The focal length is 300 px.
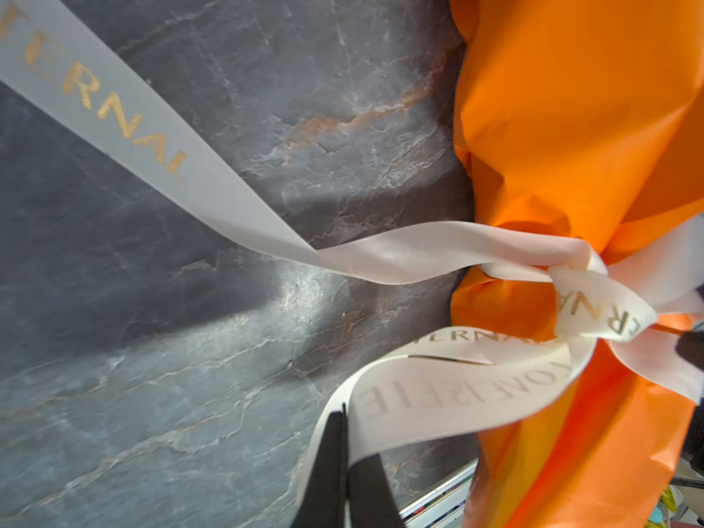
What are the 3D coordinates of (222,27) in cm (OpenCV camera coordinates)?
(-4.1, -7.0, 9.1)

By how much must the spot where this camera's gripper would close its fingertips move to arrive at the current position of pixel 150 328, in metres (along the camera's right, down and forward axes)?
(-0.071, -0.027, 0.013)

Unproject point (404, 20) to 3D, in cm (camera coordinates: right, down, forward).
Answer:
(2.1, -9.0, 11.8)

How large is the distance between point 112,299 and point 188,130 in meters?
0.060

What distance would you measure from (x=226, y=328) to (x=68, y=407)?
0.058 metres

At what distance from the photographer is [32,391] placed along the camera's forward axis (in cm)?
9.7

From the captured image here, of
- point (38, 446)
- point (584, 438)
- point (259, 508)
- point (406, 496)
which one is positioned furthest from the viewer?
point (406, 496)

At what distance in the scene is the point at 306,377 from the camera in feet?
0.488

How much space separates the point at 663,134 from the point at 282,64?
0.122m

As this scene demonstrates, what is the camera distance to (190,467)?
0.134m

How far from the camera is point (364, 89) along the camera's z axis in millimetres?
119

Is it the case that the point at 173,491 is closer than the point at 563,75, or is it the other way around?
the point at 563,75

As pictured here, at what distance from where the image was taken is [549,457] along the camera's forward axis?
0.133 m

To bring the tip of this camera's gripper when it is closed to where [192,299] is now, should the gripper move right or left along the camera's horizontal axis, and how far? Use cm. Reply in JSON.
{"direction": "left", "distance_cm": 5.7}

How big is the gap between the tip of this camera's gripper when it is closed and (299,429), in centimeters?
7.4

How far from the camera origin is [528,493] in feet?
0.422

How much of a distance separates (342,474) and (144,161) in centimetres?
10.2

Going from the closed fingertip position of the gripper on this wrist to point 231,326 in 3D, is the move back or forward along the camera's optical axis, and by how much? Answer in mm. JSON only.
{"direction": "forward", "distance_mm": 28}

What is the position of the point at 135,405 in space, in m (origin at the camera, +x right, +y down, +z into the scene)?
(-0.085, 0.052, 0.114)

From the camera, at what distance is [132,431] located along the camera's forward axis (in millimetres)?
116

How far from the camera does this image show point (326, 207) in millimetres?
126

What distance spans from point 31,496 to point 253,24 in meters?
0.177

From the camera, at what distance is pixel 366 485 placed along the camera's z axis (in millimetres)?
65

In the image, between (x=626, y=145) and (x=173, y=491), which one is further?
(x=173, y=491)

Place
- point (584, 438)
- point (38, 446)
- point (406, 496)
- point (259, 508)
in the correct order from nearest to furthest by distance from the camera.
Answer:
point (38, 446)
point (584, 438)
point (259, 508)
point (406, 496)

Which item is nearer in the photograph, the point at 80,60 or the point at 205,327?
the point at 80,60
